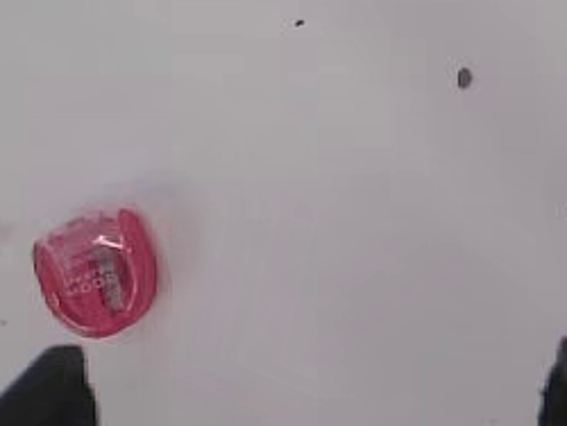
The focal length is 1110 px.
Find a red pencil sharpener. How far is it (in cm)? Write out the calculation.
Location: (98, 261)
Edges: (74, 220), (127, 328)
Span in pixels = sqrt((127 - 74)**2 + (328 - 220)**2) = 120 px
Physical span ~ 4.1 cm
Distance from the camera = focal length * physical span / span in pixels = 1110 * 4.1 / 120 = 37.9 cm
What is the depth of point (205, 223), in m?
0.383
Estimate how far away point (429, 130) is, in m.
0.374
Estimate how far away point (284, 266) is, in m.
0.380
